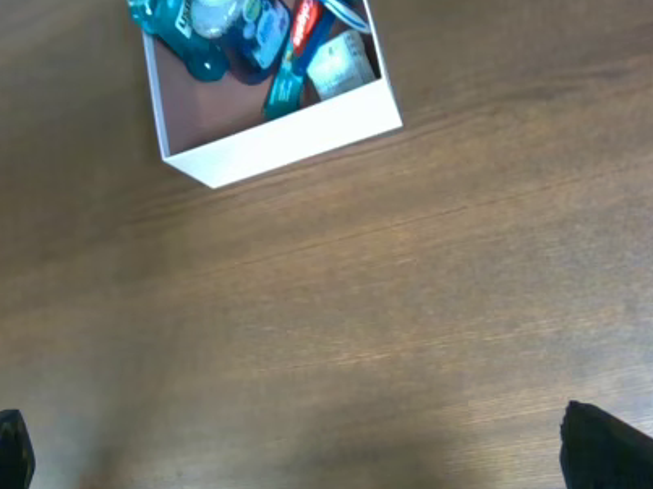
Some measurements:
Pixel x=213, y=250 has a depth from the camera of 51 centimeters.
The depth of pixel x=64, y=211 exceeds that of pixel x=642, y=267 by 16 centimeters.
Ranking pixel x=506, y=280 and pixel x=51, y=209 by depth, the farther comes out as pixel x=51, y=209.
Measured from the camera, pixel x=389, y=403 is 44 centimeters away.
The estimated distance from pixel x=503, y=295 to pixel x=642, y=267 is 10 centimeters.
